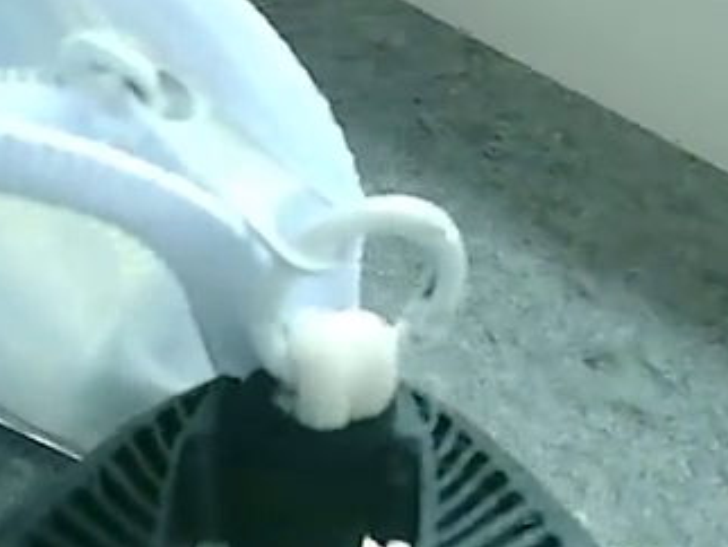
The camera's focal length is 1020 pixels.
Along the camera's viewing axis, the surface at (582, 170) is 415 millimetres out.
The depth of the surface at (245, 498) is 119 millimetres.
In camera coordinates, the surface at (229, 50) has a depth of 120 millimetres.
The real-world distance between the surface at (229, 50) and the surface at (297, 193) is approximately 19 millimetres.
